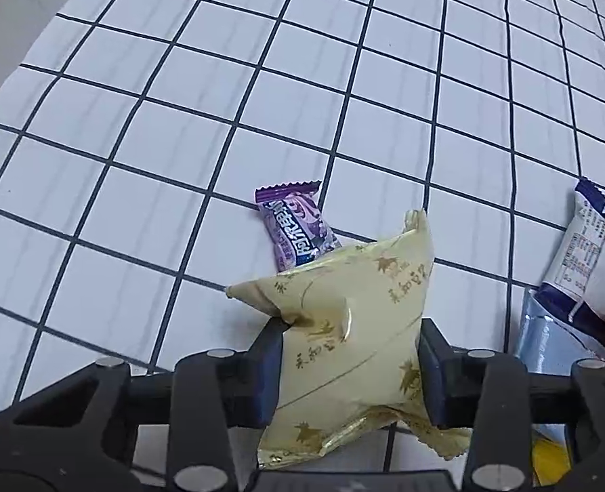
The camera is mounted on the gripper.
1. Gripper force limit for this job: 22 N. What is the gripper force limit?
22 N
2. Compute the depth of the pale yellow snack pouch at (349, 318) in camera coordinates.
approx. 13.5 centimeters
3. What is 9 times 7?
63
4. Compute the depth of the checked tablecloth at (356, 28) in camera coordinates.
approx. 27.2 centimeters
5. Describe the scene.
A gripper with black fingers is at a crinkled, pale yellow packet with leaf prints. Behind it lies a small purple wrapped item, and more packaging is at the right edge. Everything rests on a white surface with a dark grid pattern.
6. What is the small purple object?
It is a small wrapped item, probably a candy, in a shiny purple wrapper.
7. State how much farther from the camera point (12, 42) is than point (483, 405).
approx. 14.7 centimeters
